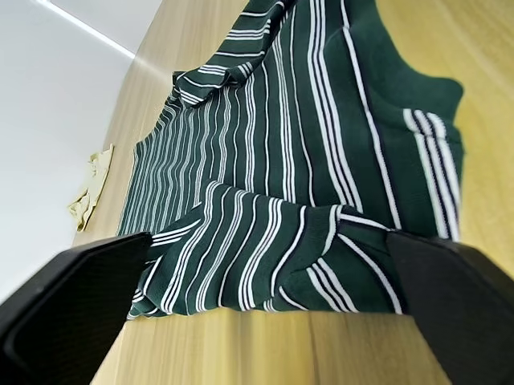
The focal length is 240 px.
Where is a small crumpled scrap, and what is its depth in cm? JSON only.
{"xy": [90, 188], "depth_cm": 63.8}
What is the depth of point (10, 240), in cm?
59.2
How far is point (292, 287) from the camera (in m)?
0.125
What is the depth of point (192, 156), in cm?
28.1
